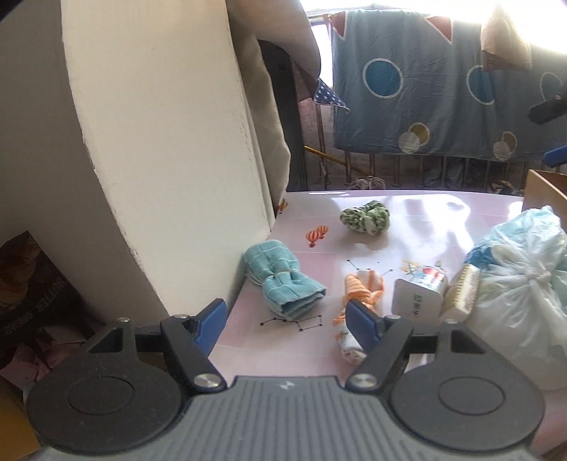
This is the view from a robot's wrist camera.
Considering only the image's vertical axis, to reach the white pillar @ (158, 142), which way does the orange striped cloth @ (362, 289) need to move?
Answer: Up.
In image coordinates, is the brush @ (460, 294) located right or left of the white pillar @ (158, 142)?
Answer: Right.
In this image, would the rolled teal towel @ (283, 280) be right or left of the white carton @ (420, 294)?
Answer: Left.
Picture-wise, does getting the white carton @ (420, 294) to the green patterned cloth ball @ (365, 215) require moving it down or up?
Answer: Up.
